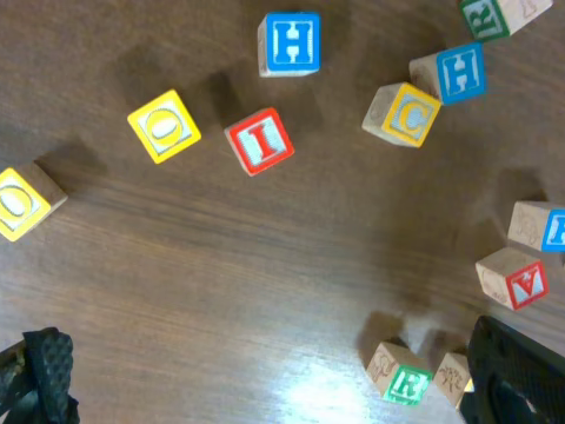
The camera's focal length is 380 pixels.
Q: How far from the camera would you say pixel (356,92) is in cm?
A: 26
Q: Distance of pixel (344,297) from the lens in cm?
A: 29
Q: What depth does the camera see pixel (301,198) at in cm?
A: 27
